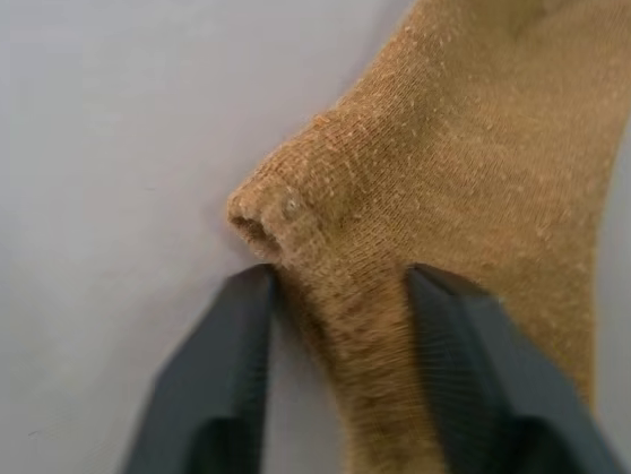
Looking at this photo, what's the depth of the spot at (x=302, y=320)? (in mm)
Roughly 90 mm.
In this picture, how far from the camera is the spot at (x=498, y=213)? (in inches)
Its depth is about 4.3 in.
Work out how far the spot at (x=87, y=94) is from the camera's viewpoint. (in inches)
About 3.9 in from the camera.
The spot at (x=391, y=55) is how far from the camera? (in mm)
Roughly 108 mm from the viewpoint.
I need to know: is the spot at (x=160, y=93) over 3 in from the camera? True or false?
true
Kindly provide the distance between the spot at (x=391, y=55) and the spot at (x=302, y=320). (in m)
roughly 0.067 m
